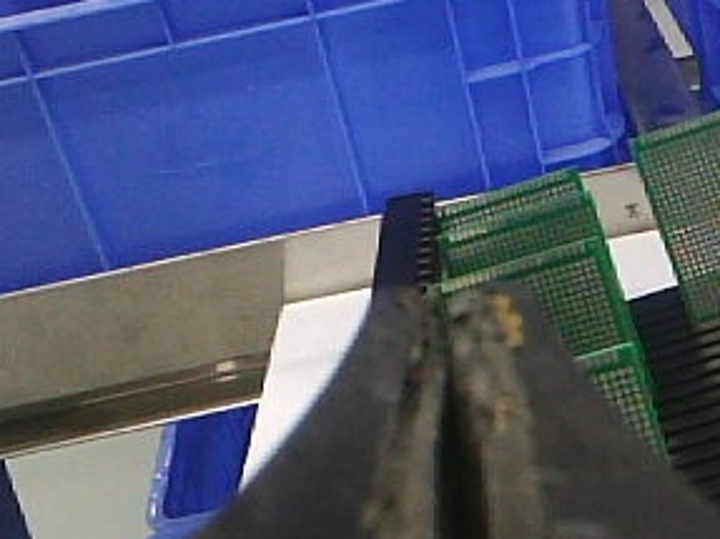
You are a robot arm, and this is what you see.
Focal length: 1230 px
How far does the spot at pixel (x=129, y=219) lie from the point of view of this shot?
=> 64 cm
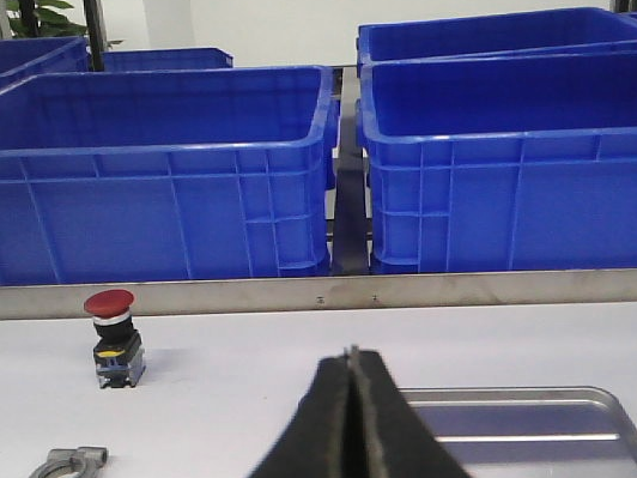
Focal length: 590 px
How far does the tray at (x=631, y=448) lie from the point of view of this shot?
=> 38 cm
